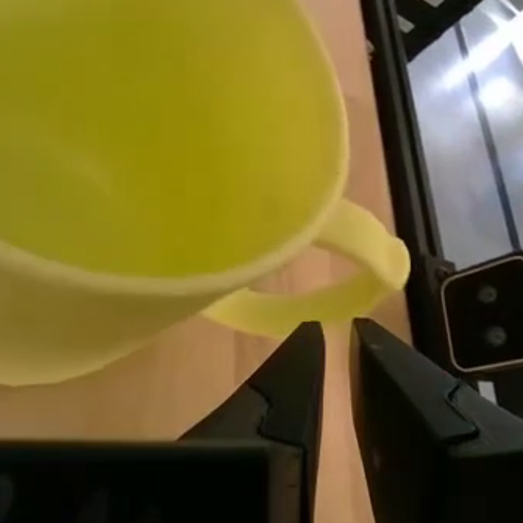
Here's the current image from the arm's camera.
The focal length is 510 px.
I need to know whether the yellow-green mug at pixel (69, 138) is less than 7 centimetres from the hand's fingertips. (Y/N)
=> N
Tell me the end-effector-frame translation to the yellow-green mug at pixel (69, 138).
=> 7.4 centimetres left; 3.8 centimetres up; 5.1 centimetres forward
